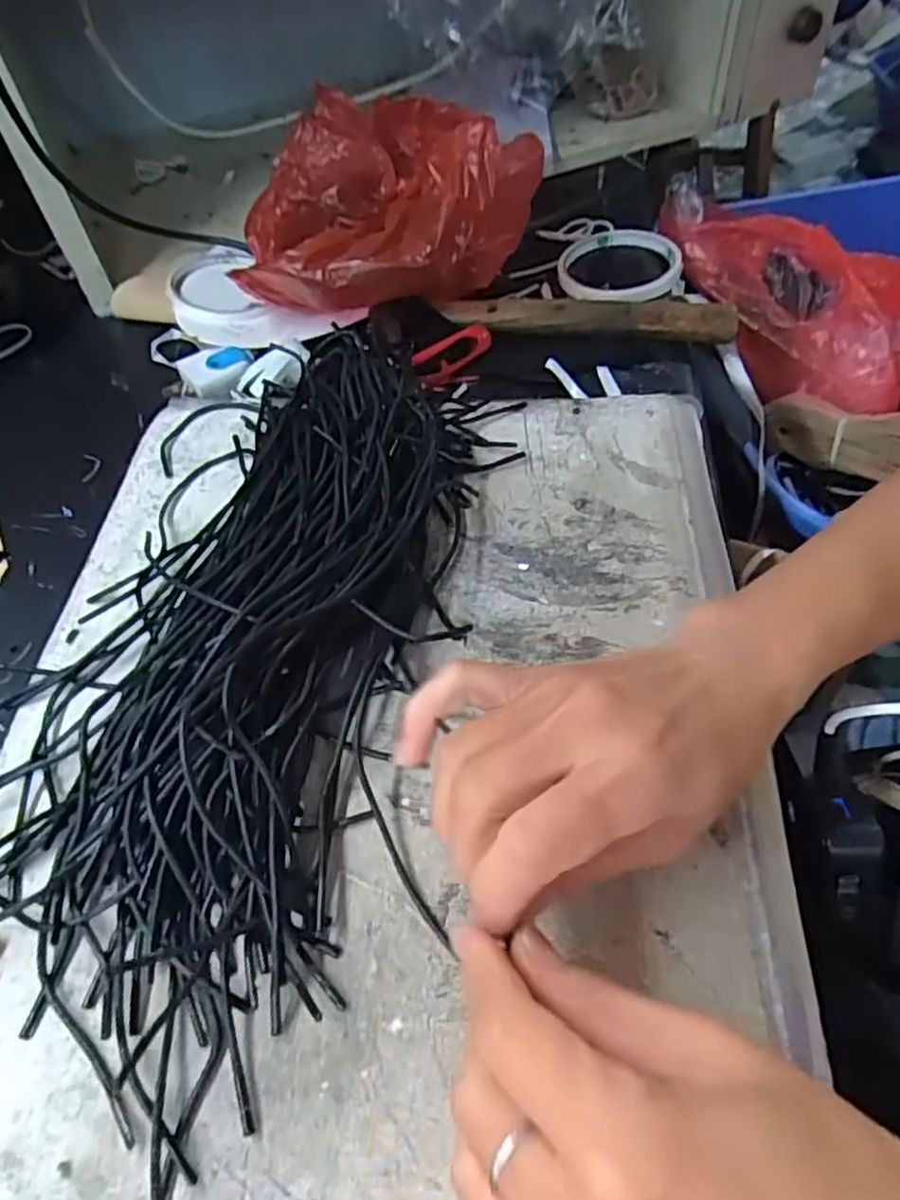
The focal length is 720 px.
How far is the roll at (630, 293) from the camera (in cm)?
51.9
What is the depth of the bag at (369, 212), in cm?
50.3
